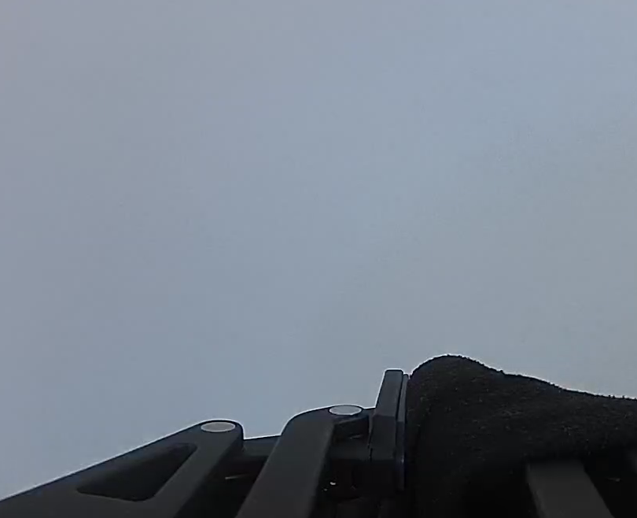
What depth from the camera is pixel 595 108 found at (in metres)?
0.521

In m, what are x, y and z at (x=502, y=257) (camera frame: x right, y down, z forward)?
(0.172, -0.001, 0.532)

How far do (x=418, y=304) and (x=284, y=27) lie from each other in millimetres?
280

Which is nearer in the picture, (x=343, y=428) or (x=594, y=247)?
(x=343, y=428)

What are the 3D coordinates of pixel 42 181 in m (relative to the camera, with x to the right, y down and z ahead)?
(-0.262, -0.069, 0.503)

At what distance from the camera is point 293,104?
19.95 inches

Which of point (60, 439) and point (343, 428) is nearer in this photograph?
point (343, 428)

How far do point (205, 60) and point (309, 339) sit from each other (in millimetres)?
267

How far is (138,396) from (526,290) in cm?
38.5

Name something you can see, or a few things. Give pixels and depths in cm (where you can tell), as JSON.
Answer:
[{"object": "plain white wall", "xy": [340, 82], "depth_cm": 50.7}, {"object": "black cloth", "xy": [521, 423]}]

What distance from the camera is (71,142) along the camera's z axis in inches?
19.64

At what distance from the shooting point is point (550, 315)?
0.540 metres

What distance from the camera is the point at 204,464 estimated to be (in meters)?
0.085

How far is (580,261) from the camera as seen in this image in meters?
0.536

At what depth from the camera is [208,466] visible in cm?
8.4

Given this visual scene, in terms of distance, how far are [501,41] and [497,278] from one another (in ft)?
0.745

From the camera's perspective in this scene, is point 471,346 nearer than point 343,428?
No

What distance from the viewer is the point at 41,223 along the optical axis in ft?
1.668
